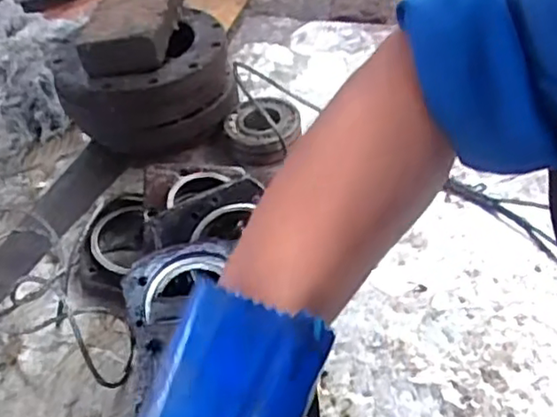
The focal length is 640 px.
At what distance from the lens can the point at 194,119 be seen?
0.91 meters

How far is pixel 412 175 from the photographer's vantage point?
35.3cm

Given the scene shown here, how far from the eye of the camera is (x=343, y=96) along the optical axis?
36.6cm

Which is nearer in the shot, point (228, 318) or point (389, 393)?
point (228, 318)

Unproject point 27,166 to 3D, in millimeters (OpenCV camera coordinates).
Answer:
(-403, -67, 1018)

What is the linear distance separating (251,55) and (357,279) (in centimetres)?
86.4

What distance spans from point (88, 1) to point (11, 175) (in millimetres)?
688

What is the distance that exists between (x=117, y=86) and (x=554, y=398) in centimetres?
62.4

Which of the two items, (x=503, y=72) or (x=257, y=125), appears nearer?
(x=503, y=72)

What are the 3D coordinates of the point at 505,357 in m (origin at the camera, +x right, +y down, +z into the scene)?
(0.238, 0.156, 0.677)

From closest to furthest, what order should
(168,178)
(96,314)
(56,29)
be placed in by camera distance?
(96,314)
(168,178)
(56,29)

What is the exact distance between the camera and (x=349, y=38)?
1.12 m

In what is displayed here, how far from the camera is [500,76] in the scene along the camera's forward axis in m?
0.32

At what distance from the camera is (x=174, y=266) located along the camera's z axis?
0.67 meters

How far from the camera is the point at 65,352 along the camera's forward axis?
0.72 meters

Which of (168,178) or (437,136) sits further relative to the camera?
(168,178)

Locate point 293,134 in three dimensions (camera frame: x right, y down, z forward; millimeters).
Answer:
(22, -109, 946)

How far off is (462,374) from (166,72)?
50.9 cm

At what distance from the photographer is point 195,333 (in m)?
0.27

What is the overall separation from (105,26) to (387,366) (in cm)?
55.6

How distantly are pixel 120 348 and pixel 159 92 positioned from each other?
1.088 feet

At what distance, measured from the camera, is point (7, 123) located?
1043 millimetres

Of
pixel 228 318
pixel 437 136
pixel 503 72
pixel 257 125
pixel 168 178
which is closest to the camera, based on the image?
pixel 228 318
